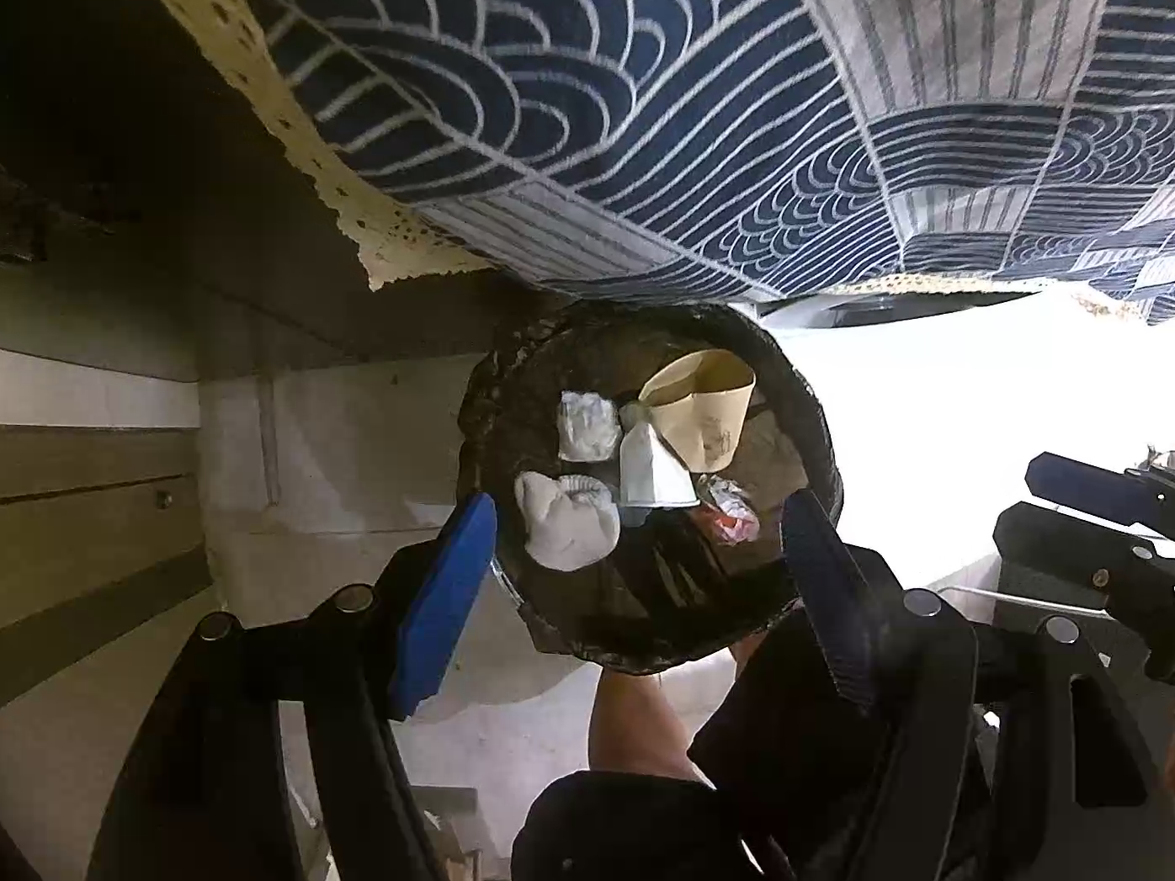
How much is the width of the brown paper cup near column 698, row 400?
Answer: Approx. 82mm
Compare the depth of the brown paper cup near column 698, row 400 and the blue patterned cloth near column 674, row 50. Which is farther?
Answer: The brown paper cup
